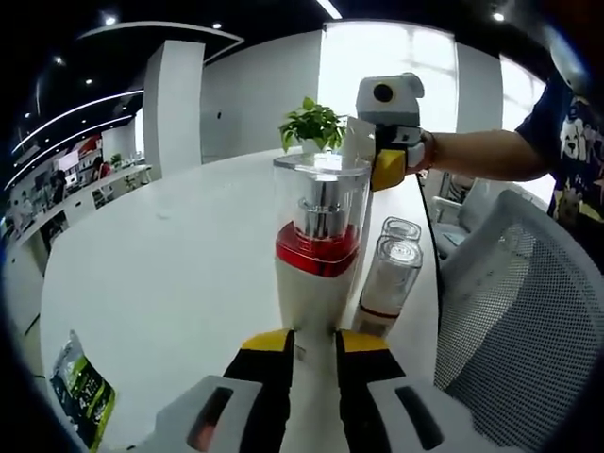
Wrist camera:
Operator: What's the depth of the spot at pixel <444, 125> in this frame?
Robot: 161.6 cm.
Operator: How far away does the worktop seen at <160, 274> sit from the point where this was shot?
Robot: 23.5 cm.
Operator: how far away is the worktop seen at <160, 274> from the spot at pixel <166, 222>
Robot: 20.4 cm.
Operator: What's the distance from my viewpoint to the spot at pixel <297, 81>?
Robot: 198.3 cm.
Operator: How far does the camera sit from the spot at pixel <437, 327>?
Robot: 18.3 cm.
